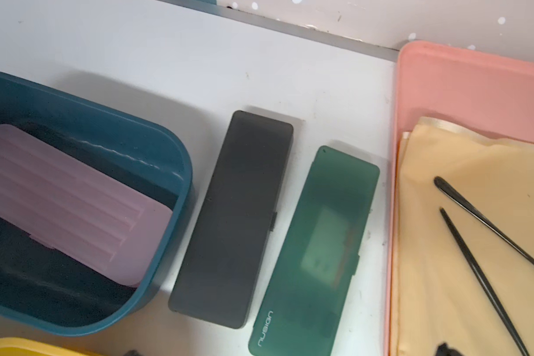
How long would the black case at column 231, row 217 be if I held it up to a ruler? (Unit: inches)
7.6 in

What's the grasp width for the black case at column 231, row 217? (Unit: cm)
7.0 cm

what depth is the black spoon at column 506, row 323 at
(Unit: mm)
281 mm

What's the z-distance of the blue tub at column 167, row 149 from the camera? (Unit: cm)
27.8 cm

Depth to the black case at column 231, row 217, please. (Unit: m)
0.280 m

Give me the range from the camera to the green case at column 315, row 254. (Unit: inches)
11.0 in

